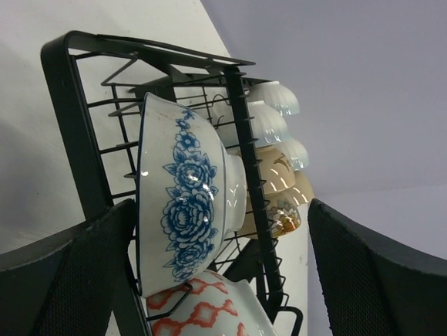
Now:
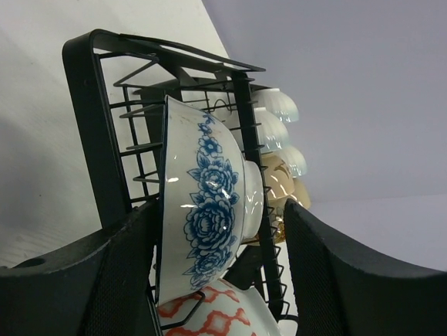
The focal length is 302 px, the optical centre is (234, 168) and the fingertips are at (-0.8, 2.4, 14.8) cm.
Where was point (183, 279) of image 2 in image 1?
[164, 271]
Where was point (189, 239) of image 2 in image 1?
[167, 233]
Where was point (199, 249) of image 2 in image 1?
[177, 241]
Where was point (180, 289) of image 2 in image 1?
[163, 281]
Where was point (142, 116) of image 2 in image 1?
[135, 113]
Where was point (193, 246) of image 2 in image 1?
[171, 238]
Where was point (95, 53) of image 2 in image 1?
[70, 54]
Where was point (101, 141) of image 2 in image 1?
[80, 140]
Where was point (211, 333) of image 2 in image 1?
[198, 323]
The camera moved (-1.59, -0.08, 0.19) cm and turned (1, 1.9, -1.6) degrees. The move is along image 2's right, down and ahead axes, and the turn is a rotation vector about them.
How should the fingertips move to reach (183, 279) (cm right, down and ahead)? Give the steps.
In image 1: (164, 271)
Lens distortion: small
Without the rotation = (164, 271) rotated by (-1, -1.9, 1.6) degrees = (150, 276)
Shift in x = 150 - 183 = -33 px
Pixels from centre = 150 - 234 = -84 px
Depth = (focal length * move right - pixels from centre * move ahead) / shift = (302 * (-1.59) - (-84) * 0.19) / (-33) = (-480.18 - (-15.96)) / (-33) = -464.22 / (-33) = 14.1 cm
Right of the camera = (x - centre x) * depth / focal length = (183 - 234) * 14.1 / 302 = -2.4 cm
Down from the camera = (y - centre y) * depth / focal length = (279 - 168) * 14.1 / 302 = 5.2 cm
Offset = (right, down, depth) - fingertips = (-2.4, 5.2, 14.1) - (-0.8, 2.4, 14.8) = (-1.6, 2.8, -0.7) cm
If I closed now, would that point be between the fingertips? maybe
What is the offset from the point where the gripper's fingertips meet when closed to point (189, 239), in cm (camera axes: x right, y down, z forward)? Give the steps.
In image 1: (167, 233)
Lens distortion: small
Without the rotation = (167, 233) rotated by (-1, -1.9, 1.6) degrees = (154, 237)
Shift in x = 154 - 189 = -35 px
Pixels from centre = 154 - 234 = -80 px
Depth = (focal length * move right - pixels from centre * move ahead) / shift = (302 * (-1.59) - (-80) * 0.19) / (-35) = (-480.18 - (-15.2)) / (-35) = -464.98 / (-35) = 13.3 cm
Right of the camera = (x - centre x) * depth / focal length = (189 - 234) * 13.3 / 302 = -2.0 cm
Down from the camera = (y - centre y) * depth / focal length = (239 - 168) * 13.3 / 302 = 3.1 cm
Offset = (right, down, depth) - fingertips = (-2.0, 3.1, 13.3) - (-0.8, 2.4, 14.8) = (-1.2, 0.7, -1.5) cm
If I closed now, would that point be between the fingertips? yes
